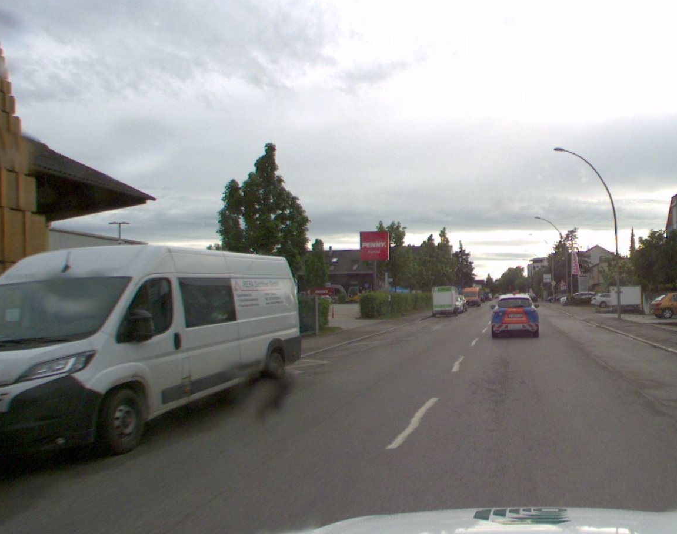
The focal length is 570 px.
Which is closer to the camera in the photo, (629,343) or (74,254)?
(74,254)

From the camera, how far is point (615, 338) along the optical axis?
56.6 feet

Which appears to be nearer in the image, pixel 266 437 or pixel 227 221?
pixel 266 437

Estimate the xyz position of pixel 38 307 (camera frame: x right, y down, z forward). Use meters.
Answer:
(-3.67, 0.55, 8.96)

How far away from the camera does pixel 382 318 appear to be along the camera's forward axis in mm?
39074

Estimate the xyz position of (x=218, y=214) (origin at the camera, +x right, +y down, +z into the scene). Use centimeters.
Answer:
(-507, -237, 2971)

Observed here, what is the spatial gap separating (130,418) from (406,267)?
4270 centimetres

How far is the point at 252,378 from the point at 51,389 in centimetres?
404

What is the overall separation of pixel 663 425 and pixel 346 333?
21784 mm

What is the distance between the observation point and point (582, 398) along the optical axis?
24.8 feet

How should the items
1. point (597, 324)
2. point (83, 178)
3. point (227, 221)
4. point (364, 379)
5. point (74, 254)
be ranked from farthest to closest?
point (227, 221)
point (597, 324)
point (83, 178)
point (364, 379)
point (74, 254)

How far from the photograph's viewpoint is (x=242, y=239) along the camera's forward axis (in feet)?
93.3

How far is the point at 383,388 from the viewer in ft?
32.7

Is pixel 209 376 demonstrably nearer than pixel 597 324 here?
Yes

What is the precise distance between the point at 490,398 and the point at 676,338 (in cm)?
1141

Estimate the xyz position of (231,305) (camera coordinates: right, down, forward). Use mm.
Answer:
(-1511, 613, 9756)

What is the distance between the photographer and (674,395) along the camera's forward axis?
7220 millimetres

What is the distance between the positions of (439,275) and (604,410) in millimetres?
60608

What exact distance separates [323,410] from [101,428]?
8.74 ft

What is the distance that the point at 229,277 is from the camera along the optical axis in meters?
9.88

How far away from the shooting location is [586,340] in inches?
657

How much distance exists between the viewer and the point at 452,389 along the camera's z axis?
913 centimetres

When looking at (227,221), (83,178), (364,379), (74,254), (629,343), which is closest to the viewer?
(74,254)
